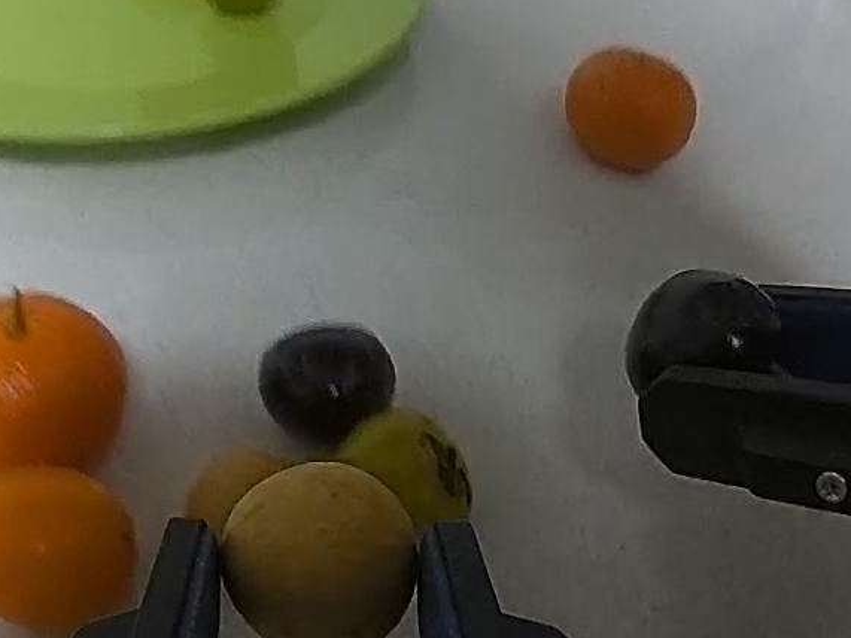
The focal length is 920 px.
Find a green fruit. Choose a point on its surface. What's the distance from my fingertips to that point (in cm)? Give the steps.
Where the fingertips would meet: pixel (316, 553), depth: about 13.1 cm
Green fruit: pixel (398, 449), depth: about 16.5 cm
Ahead = object depth - fingertip depth = 16.5 - 13.1 = 3.4 cm
Right of the fingertips: about 1.5 cm
Down from the fingertips: about -1.0 cm
Distance = sqrt(ahead^2 + right^2 + down^2) = sqrt(3.4^2 + 1.5^2 + (-1.0)^2) = 3.8 cm
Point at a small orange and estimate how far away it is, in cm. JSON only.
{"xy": [42, 543], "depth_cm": 14.9}
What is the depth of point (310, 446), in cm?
19.2
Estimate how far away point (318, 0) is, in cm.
31.5
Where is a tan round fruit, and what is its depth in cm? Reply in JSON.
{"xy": [315, 550], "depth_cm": 11.5}
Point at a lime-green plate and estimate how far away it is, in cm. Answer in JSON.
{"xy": [0, 18], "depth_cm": 30.4}
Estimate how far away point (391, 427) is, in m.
0.168
